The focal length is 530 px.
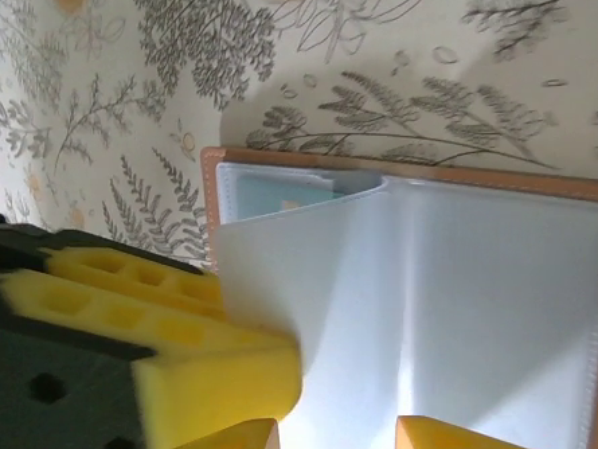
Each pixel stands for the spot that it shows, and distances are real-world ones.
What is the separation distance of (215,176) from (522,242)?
12.4cm

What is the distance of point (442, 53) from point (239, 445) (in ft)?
0.354

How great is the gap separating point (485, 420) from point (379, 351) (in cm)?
3.5

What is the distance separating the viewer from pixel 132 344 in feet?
0.321

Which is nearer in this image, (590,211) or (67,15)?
(590,211)

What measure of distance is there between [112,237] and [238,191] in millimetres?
121

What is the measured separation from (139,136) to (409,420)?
199mm

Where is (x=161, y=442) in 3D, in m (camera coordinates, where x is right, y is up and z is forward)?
(-0.025, -0.041, 0.098)

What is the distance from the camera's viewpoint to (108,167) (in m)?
0.274

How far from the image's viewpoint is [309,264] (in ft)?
0.398

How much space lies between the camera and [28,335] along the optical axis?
0.301ft

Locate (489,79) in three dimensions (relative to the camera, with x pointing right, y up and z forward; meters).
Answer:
(0.048, 0.036, 0.129)

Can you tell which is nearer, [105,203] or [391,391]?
[391,391]

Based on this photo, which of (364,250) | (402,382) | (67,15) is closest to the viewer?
(364,250)

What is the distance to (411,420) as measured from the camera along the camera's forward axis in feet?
0.280

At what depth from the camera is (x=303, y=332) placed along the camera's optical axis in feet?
0.401

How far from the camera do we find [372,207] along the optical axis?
0.142 meters

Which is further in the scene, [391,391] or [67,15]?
[67,15]

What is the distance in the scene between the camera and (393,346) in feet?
0.498

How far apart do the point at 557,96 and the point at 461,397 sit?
0.276ft

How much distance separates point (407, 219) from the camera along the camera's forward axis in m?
0.150

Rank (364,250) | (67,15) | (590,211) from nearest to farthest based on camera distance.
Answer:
(590,211), (364,250), (67,15)

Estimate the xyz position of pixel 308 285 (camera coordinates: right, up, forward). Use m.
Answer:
(0.002, -0.014, 0.122)
